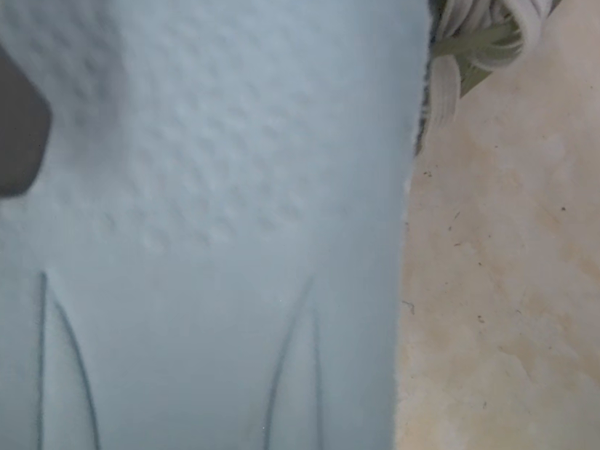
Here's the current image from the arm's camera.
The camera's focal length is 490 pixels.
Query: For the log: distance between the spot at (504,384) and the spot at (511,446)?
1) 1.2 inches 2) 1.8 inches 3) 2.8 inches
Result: 1
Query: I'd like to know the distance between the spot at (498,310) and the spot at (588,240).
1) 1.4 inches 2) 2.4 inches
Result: 2
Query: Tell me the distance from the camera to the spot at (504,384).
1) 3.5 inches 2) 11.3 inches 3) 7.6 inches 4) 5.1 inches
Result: 2
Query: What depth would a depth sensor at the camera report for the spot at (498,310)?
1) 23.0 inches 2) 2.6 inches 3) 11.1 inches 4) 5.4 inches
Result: 3
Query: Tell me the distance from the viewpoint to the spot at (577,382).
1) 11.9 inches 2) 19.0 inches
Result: 1
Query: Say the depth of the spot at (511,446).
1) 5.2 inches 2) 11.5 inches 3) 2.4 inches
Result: 2
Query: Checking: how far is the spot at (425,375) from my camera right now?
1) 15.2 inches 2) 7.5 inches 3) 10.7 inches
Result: 3
